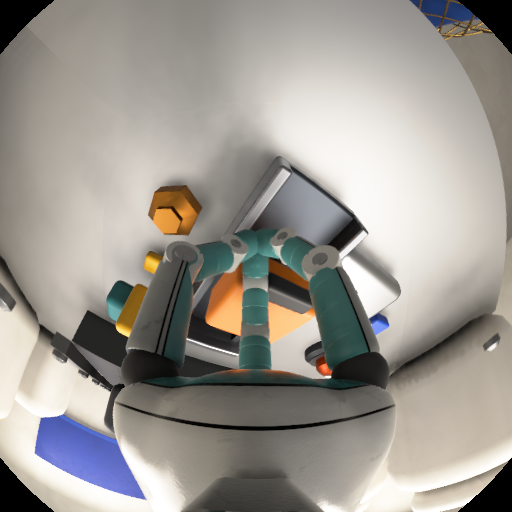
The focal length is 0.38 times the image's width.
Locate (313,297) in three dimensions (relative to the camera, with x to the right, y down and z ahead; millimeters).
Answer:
(23, 16, 74)

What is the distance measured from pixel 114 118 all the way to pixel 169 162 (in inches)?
3.80

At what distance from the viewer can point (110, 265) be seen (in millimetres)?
300

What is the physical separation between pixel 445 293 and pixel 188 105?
62.8 centimetres

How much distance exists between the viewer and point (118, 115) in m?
0.144

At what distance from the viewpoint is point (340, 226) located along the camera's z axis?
0.629 ft

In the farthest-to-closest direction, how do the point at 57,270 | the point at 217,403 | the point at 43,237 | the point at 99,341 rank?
the point at 99,341 → the point at 57,270 → the point at 43,237 → the point at 217,403

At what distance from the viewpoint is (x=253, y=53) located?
4.43 inches

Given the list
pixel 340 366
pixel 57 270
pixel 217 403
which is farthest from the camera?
pixel 57 270

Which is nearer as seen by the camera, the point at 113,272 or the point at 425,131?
the point at 425,131

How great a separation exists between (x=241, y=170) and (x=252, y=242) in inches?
4.46

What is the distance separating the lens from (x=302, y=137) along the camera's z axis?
168 mm

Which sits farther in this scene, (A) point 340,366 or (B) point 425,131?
(B) point 425,131

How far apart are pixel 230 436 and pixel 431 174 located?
30.8 centimetres

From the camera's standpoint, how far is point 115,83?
11.6cm

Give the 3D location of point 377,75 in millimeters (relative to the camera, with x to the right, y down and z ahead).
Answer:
(123, -183, 110)

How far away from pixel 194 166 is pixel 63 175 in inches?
9.21

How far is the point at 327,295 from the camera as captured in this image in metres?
0.066

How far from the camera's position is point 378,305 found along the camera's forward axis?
270 millimetres

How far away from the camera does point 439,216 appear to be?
20.5cm

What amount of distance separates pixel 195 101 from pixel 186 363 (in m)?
0.647

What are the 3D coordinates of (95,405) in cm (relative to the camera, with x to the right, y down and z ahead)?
(-249.5, 232.4, 166.2)

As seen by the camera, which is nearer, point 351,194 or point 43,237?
point 351,194
